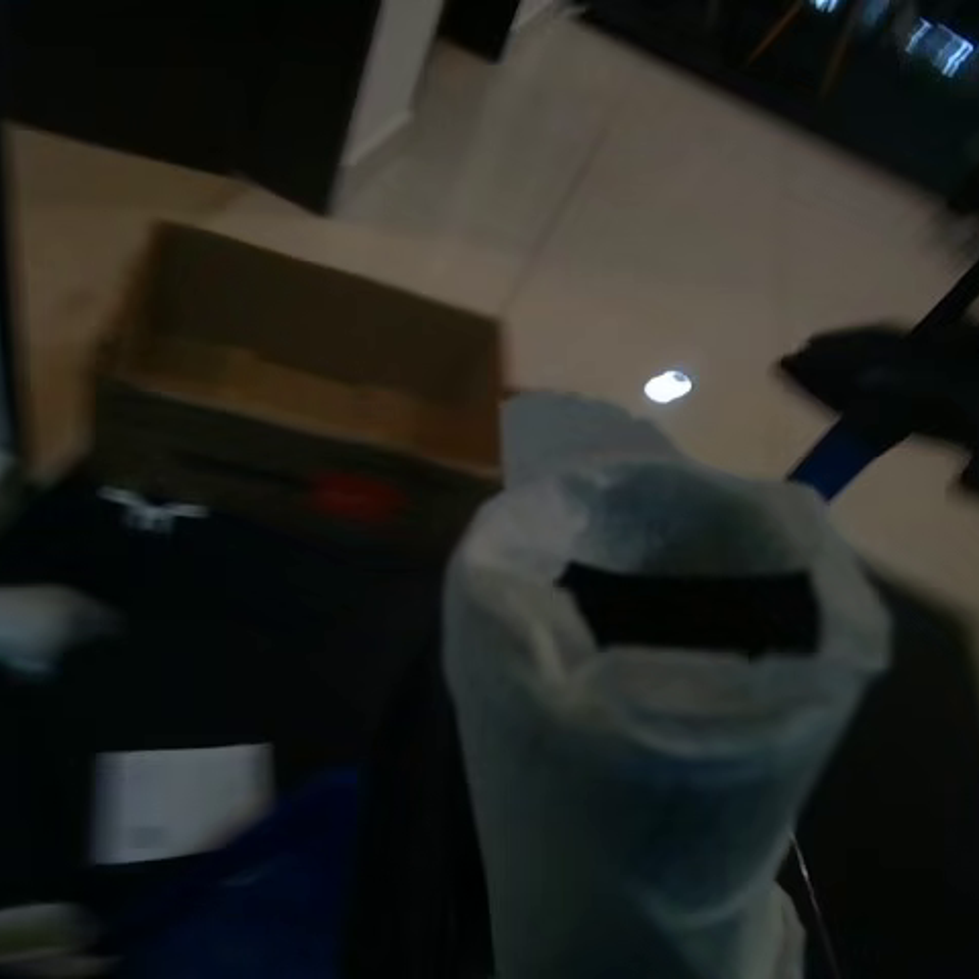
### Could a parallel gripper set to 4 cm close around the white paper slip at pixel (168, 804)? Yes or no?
No

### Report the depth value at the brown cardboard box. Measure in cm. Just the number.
110.7

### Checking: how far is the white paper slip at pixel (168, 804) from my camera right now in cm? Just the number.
70.2

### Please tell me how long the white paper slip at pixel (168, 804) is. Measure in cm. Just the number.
14.3

